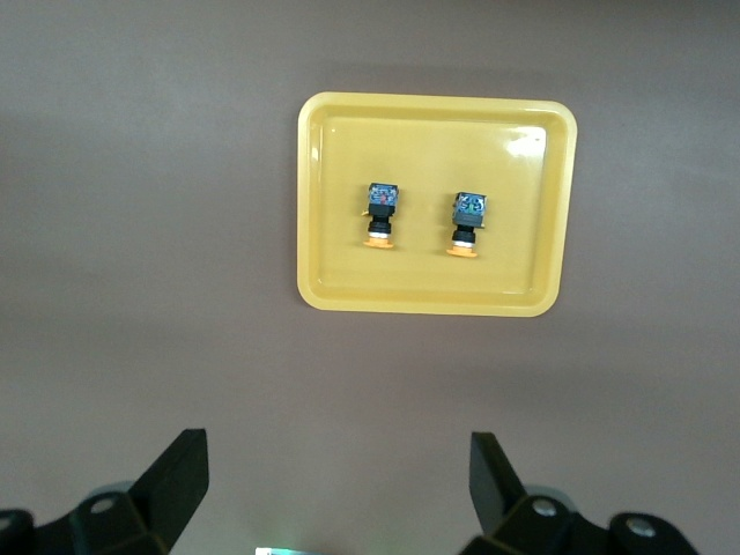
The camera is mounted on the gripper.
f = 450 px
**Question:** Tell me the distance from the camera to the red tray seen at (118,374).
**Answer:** There isn't a red tray in this view.

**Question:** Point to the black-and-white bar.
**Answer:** I don't see any black-and-white bar in this image.

**Question:** At which pixel can you see a yellow tray, and how far away, in millimetres?
**Answer:** (337,208), 576 mm

